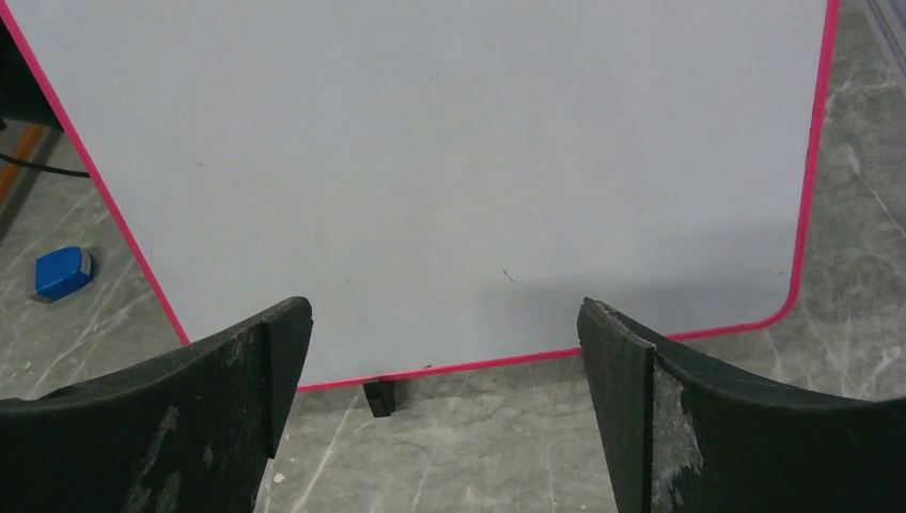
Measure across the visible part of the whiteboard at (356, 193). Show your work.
True size ≈ 42.1 cm
Edge pixels: (103, 193), (808, 193)
Size in pixels = 808 - 103 = 705 px
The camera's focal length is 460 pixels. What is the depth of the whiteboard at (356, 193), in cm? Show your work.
Distance from the camera = focal length · true size / size in pixels = 460 · 42.1 / 705 = 27.5 cm
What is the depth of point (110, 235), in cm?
48.4
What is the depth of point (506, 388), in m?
0.35
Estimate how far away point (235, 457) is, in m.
0.10
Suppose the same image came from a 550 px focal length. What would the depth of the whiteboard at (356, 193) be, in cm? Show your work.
Distance from the camera = focal length · true size / size in pixels = 550 · 42.1 / 705 = 32.8 cm
